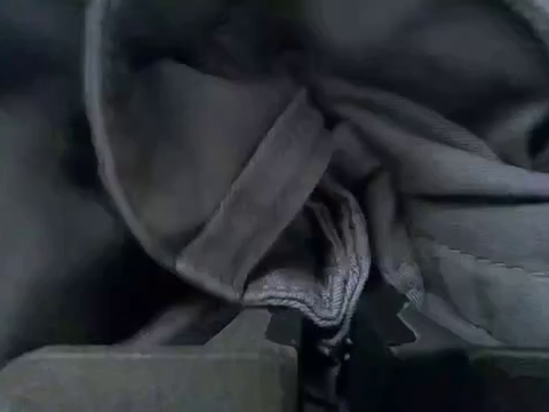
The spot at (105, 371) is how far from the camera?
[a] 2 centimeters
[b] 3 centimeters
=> [b]
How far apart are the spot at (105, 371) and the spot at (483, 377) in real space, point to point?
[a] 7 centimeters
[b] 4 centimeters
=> [b]
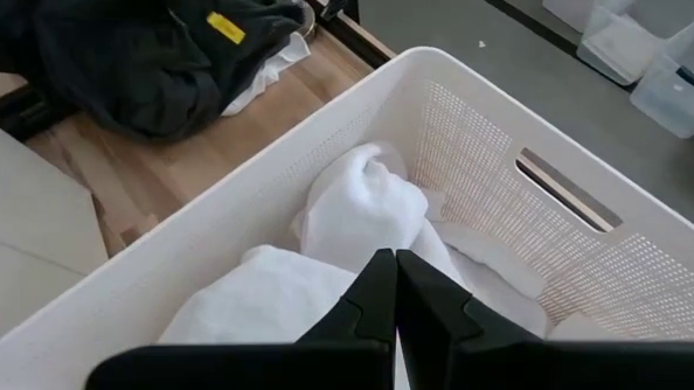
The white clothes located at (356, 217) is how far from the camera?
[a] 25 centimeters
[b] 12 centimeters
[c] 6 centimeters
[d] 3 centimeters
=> [a]
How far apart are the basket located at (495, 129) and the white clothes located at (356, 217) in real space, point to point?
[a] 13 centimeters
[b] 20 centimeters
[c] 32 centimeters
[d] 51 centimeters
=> [a]
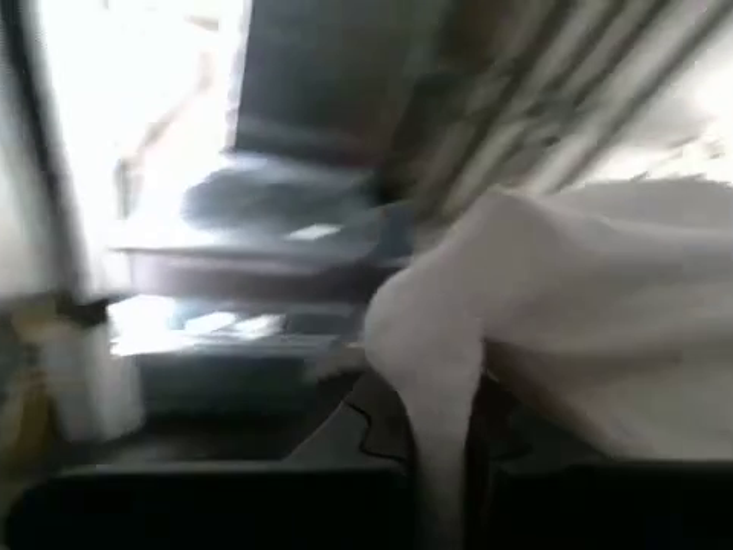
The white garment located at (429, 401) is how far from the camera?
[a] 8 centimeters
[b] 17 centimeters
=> [a]
